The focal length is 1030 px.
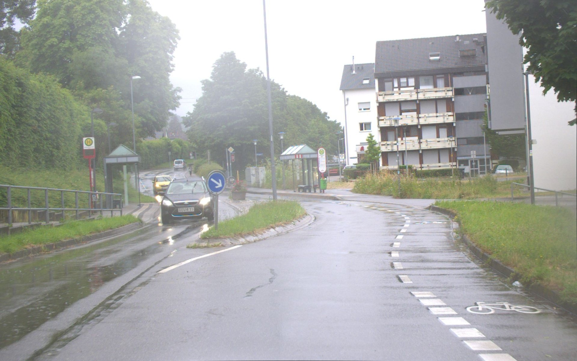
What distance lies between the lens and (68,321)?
11003 mm

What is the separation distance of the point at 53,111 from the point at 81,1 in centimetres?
3271

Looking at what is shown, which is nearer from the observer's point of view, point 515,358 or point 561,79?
point 515,358

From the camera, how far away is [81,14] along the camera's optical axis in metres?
75.3

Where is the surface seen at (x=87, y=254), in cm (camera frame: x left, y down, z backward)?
(502, 195, -2595)

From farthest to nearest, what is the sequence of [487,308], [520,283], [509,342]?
[520,283]
[487,308]
[509,342]

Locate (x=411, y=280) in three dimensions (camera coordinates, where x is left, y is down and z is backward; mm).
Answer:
(-1795, 1480, -14760)

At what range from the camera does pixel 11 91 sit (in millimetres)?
37141

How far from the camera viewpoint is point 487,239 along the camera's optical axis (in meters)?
18.6

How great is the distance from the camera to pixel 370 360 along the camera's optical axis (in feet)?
28.2

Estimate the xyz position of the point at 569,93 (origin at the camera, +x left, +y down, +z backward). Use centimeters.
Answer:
(-352, -103, -1279)

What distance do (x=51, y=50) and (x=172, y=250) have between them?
5600 cm

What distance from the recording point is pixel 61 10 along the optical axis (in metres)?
75.7

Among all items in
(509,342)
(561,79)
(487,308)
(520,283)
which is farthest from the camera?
(520,283)

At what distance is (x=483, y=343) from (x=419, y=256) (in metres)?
8.74

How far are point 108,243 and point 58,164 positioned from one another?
19.1 m

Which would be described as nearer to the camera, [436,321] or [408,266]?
[436,321]

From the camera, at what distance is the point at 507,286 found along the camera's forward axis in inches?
602

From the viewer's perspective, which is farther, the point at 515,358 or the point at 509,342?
the point at 509,342

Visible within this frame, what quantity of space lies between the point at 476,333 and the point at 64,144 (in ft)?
127

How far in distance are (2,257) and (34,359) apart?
38.0ft

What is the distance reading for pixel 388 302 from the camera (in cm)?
1213

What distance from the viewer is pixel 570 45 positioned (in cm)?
1249
